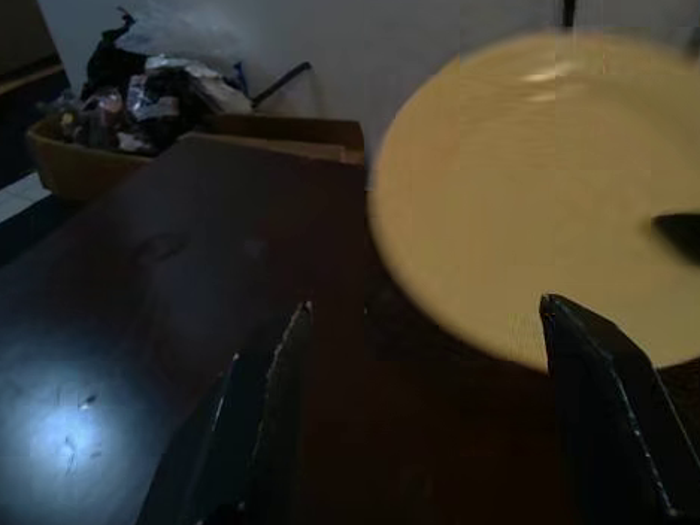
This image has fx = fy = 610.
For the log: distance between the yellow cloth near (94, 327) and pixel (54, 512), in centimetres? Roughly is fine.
No yellow cloth in view

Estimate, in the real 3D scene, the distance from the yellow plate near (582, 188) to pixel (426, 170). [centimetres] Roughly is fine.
8 centimeters

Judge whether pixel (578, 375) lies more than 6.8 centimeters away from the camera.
Yes

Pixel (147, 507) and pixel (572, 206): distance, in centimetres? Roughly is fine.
27 centimeters

